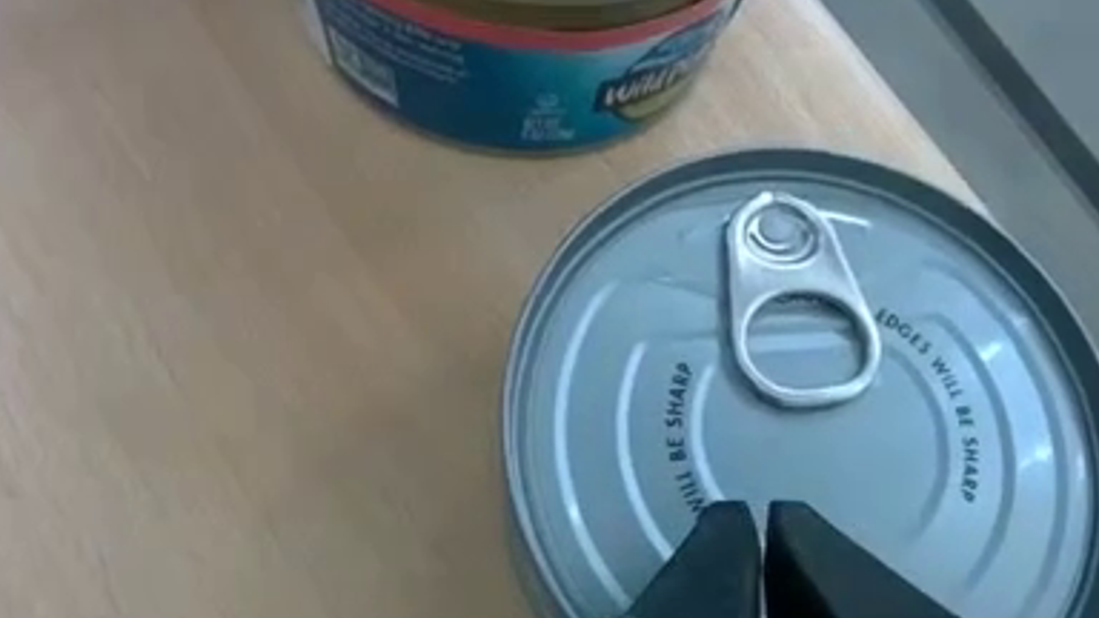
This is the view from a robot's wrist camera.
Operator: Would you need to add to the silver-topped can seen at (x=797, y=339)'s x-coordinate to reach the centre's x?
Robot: No.
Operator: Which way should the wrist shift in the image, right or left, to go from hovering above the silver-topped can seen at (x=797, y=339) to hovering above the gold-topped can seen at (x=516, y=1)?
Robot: Left.
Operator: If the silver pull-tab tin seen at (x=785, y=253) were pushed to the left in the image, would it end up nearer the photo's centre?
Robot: Yes.
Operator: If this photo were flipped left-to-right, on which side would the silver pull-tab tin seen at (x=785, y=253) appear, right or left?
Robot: Left.
